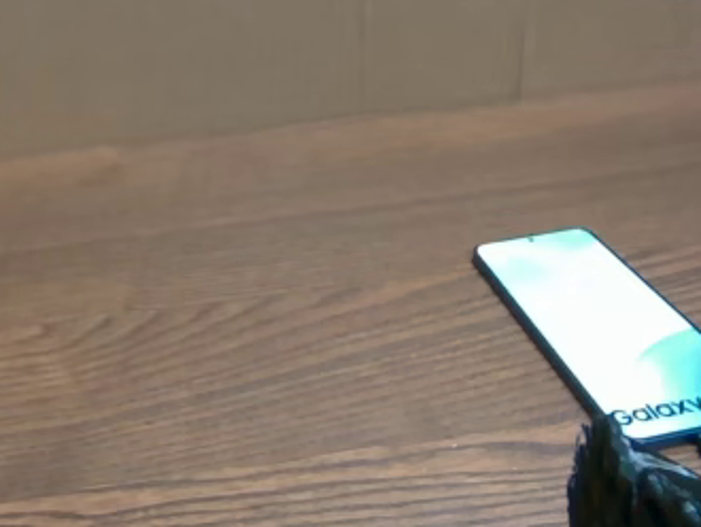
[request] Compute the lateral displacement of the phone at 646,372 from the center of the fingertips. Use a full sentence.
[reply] The lateral shift required before the jaws line up with the phone at 646,372 is 18 cm to the right.
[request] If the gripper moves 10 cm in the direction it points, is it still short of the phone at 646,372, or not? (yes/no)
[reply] Yes
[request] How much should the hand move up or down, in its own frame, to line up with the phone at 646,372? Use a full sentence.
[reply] The up/down move of the end effector in its own frame that lines it up with the phone at 646,372 is 13 cm down.
